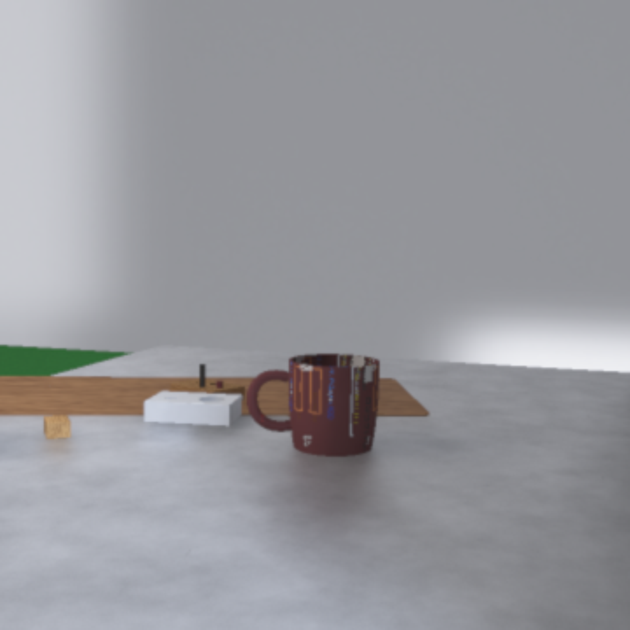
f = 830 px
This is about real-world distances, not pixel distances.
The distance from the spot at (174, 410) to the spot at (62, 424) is 11.2 cm.
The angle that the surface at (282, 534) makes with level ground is 0 degrees.
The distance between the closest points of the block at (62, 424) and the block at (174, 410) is 7.6 cm.
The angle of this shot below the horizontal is 5 degrees.
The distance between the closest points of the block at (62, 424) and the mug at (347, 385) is 16.7 cm.
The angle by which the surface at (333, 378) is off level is 90 degrees.
